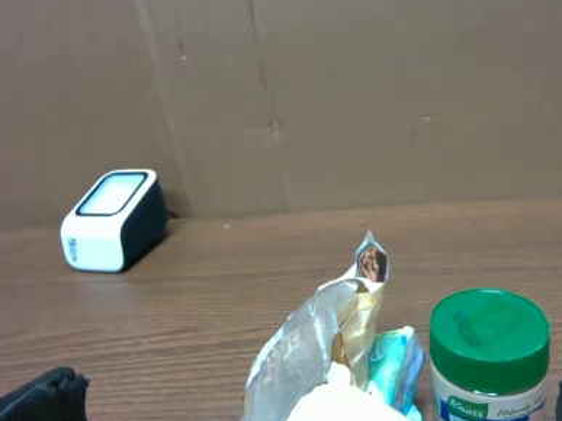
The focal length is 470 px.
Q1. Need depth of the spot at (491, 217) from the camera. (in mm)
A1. Somewhere near 544 mm.

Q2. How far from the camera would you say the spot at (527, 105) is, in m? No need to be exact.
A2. The camera is 0.53 m from the spot at (527, 105).

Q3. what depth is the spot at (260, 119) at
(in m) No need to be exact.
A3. About 0.63 m.

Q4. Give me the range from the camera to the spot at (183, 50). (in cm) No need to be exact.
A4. Estimated at 61 cm.

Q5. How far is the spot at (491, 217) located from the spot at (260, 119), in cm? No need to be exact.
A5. They're about 32 cm apart.

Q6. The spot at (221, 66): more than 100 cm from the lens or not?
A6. No.

